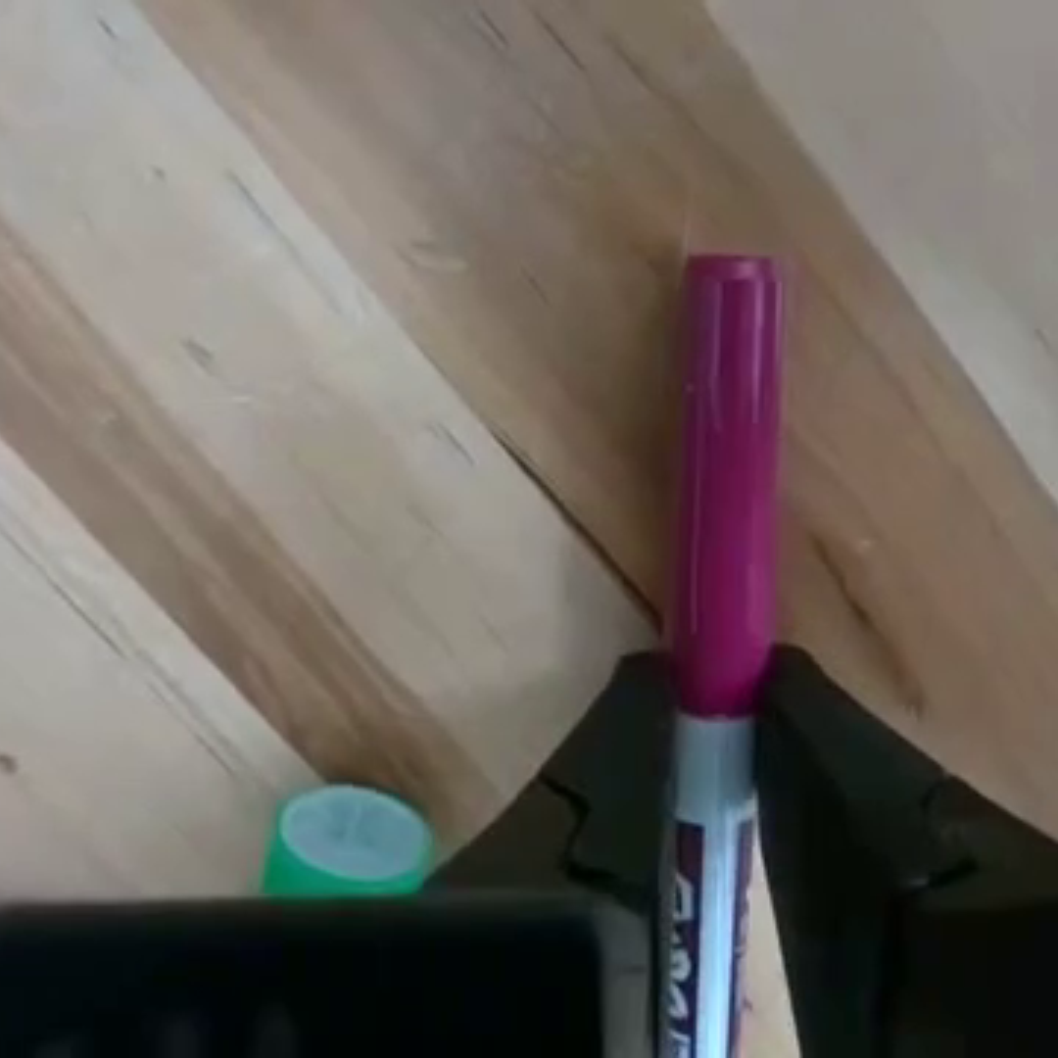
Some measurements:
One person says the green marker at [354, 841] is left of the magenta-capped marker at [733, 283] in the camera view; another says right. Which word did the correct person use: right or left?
left
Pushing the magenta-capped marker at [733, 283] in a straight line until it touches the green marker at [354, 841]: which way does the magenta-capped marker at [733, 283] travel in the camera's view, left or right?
left
